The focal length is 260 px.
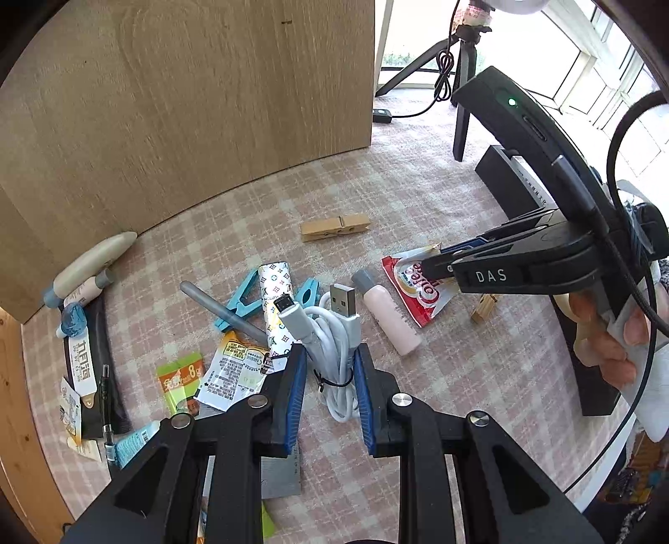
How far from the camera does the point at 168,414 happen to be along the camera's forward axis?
15.8 centimetres

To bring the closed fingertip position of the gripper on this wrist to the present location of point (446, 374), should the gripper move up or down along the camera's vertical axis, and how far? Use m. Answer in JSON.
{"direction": "down", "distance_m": 0.037}

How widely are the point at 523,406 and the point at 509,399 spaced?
0.021 meters

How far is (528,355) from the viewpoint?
0.606 ft

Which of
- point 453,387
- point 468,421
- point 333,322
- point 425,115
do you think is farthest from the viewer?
point 425,115

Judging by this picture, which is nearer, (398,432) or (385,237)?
(398,432)

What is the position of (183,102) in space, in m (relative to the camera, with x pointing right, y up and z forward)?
(-0.101, 0.124, 0.121)

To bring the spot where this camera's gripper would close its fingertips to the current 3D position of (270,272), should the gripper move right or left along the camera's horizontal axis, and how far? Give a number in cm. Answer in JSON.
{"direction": "left", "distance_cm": 4.3}

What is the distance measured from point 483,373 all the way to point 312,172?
0.245 meters

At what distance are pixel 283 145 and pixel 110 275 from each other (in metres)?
0.211

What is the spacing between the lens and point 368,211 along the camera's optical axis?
226mm

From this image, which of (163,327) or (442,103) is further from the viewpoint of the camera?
(442,103)

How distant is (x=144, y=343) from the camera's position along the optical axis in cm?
17.5

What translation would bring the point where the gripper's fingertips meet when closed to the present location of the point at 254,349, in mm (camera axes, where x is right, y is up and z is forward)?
(-54, -11, 40)

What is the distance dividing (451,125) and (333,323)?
0.351 metres

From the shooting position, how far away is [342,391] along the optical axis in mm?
114

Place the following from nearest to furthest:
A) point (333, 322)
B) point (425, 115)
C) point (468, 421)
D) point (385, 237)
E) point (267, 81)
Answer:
1. point (468, 421)
2. point (333, 322)
3. point (267, 81)
4. point (385, 237)
5. point (425, 115)

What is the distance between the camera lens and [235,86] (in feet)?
0.442

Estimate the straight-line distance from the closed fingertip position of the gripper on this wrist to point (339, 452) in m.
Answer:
0.087

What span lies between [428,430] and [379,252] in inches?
6.49

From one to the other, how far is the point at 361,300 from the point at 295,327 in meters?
0.097

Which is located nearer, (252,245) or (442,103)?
(252,245)

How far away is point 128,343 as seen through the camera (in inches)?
6.83

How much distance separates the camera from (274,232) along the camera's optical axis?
0.703 ft

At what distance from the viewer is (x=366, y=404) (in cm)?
8.2

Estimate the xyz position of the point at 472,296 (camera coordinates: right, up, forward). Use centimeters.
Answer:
(12.5, -1.1, 20.2)

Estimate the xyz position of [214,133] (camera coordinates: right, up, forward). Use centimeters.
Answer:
(-8.9, 11.4, 15.6)
